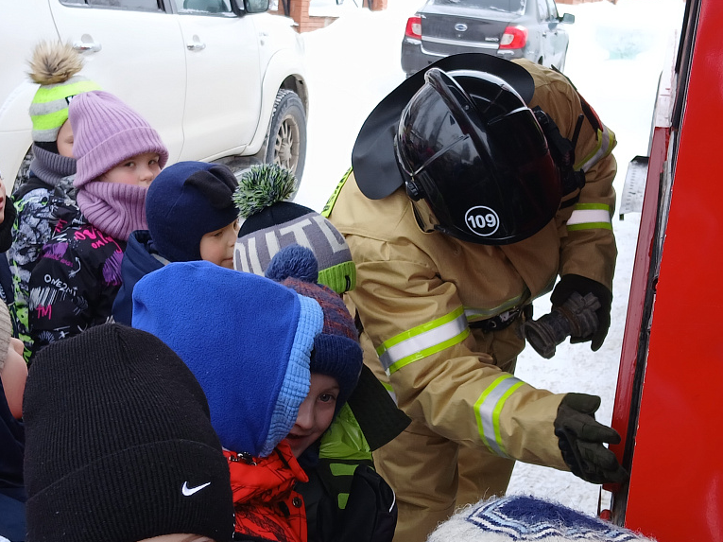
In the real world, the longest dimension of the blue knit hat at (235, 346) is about 0.7 feet.
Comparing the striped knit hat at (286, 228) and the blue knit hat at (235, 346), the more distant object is the striped knit hat.
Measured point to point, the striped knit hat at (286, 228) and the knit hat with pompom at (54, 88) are 3.2 feet apart.
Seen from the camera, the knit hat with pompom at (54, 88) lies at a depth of 8.7 feet.
